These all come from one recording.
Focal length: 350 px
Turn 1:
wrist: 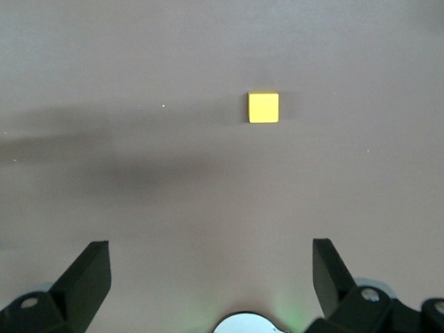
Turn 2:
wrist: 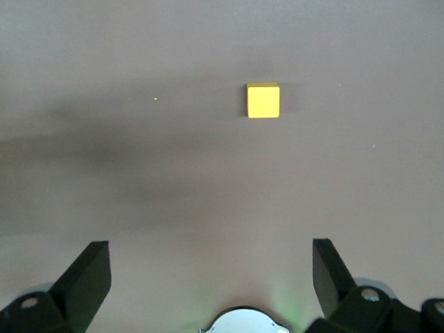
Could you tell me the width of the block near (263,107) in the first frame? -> 5.3 cm or so.
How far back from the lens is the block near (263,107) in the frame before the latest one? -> That's 58.9 cm.
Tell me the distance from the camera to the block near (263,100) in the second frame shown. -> Depth: 54.5 cm.
